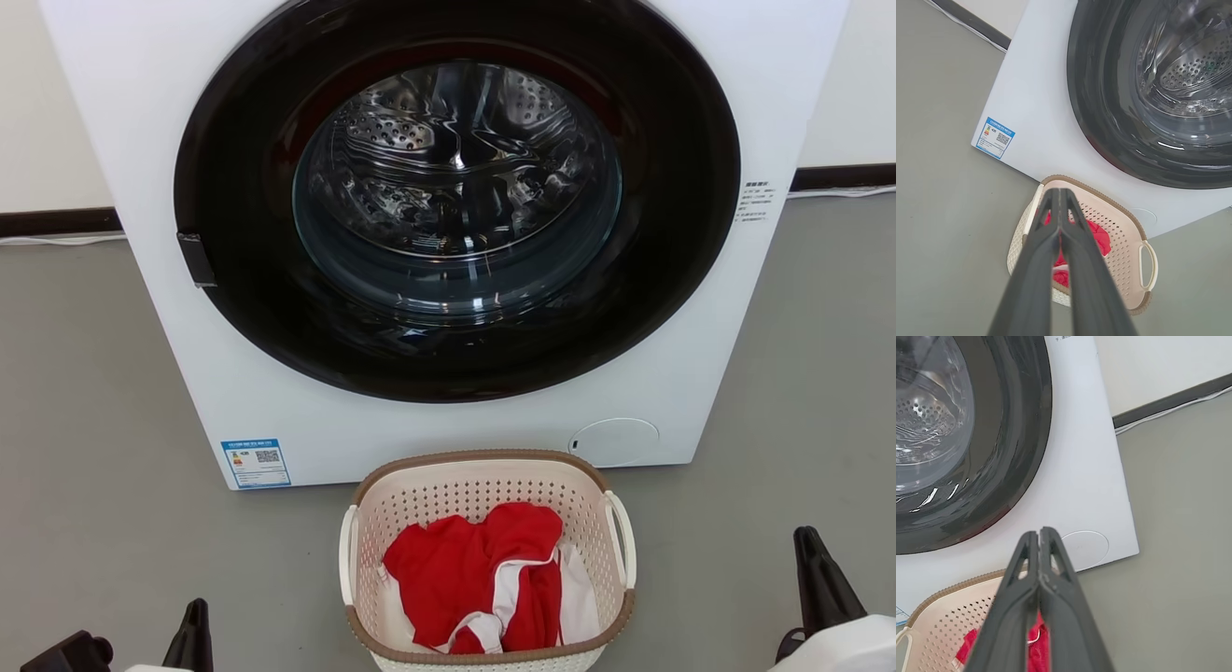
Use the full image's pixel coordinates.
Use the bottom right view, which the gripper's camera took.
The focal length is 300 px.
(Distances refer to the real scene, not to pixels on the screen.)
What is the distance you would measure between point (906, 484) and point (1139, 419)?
2.349 ft

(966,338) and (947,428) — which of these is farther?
(947,428)

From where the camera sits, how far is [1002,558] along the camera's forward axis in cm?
54.1

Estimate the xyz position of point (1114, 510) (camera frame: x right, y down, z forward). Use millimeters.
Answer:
(83, 11, 514)

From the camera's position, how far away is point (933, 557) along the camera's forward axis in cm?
51.5

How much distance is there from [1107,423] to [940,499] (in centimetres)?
26.4

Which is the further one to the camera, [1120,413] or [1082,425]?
[1120,413]

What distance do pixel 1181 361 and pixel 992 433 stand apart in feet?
2.229

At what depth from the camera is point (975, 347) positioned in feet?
0.996

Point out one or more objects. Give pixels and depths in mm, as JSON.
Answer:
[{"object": "basket", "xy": [937, 627], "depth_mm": 517}]

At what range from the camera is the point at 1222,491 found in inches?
25.65

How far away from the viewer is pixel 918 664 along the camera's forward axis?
46.9 centimetres

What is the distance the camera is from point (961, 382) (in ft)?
1.173

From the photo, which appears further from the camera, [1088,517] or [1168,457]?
[1168,457]

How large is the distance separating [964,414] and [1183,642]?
0.462 meters

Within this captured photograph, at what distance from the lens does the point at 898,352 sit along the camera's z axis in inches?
13.39

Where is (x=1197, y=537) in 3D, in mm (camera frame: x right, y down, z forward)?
(252, 62, 595)

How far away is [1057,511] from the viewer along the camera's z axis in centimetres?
49.4
